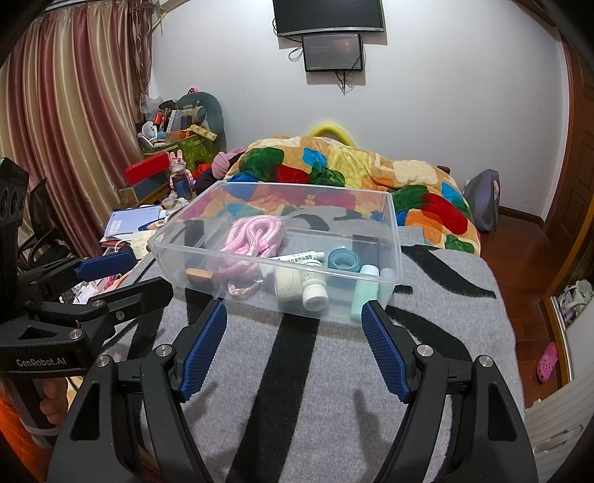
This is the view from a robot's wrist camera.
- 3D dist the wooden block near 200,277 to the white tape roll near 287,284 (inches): 4.0
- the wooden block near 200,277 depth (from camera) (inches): 9.1
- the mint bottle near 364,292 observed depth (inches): 6.9
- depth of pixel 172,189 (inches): 45.1
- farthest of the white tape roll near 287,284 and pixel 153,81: pixel 153,81
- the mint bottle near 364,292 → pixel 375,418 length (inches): 4.2
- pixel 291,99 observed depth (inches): 56.6
